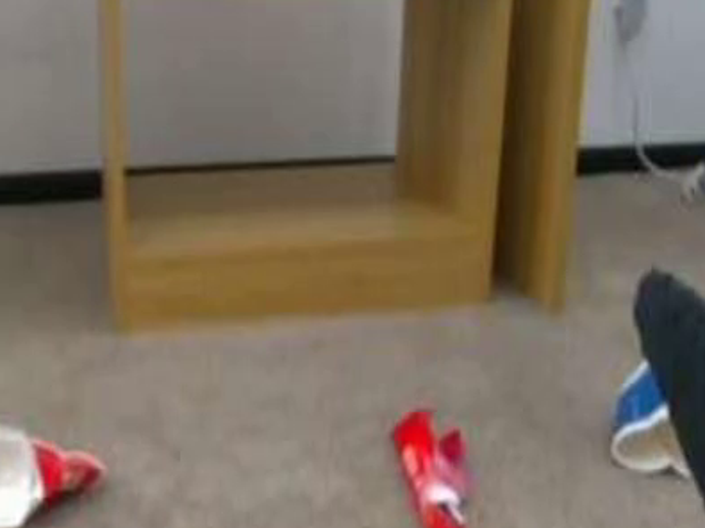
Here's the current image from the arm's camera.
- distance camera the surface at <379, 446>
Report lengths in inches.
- About 39.8in.
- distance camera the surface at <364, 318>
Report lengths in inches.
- About 52.3in.
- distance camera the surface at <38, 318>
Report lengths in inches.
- About 49.3in.
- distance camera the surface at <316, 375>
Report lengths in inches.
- About 45.5in.
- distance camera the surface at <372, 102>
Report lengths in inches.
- About 75.7in.
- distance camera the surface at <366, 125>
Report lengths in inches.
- About 75.9in.
